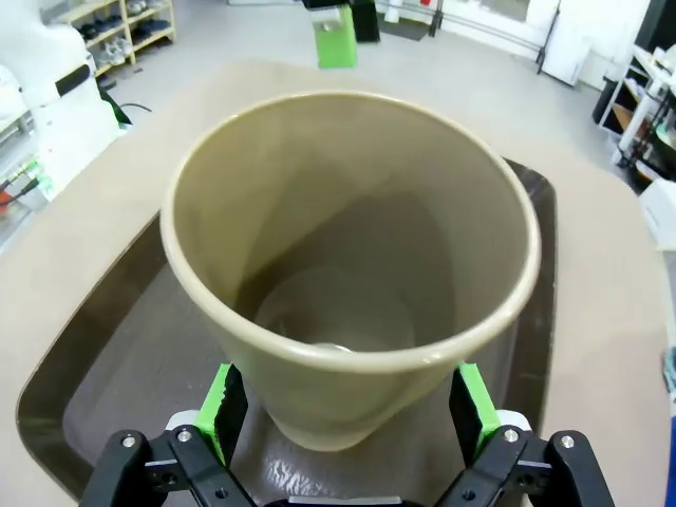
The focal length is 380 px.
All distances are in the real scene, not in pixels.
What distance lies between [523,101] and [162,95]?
2.412 meters

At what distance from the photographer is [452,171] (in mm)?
103

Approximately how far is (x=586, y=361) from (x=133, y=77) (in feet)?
9.510

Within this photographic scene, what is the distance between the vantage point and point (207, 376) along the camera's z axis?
0.702 ft

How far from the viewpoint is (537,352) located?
0.734 ft

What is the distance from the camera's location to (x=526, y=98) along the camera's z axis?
2.388 meters

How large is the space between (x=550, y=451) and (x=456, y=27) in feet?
12.533

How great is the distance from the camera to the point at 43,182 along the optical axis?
45.4cm

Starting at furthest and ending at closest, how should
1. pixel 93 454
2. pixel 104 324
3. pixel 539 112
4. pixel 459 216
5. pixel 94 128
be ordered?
pixel 539 112, pixel 94 128, pixel 104 324, pixel 93 454, pixel 459 216

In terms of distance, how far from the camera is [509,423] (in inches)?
3.98

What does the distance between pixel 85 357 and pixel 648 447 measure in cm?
40.6

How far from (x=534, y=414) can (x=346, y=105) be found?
0.636ft

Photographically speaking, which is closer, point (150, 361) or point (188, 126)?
point (150, 361)

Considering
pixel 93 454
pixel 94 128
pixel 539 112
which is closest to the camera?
pixel 93 454

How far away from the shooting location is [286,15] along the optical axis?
301.1 cm

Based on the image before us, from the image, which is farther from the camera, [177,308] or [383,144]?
[177,308]

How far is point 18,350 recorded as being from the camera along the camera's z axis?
0.685 feet

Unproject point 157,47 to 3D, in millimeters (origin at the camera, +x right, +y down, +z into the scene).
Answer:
(-1504, -1759, 2523)

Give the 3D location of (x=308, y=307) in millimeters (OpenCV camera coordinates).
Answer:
(-14, 18, 153)

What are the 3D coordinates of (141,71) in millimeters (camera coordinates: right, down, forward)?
(-1446, -1375, 2245)

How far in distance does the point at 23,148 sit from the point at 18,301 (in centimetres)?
57.8

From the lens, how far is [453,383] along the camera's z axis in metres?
0.128

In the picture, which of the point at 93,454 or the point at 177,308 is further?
the point at 177,308
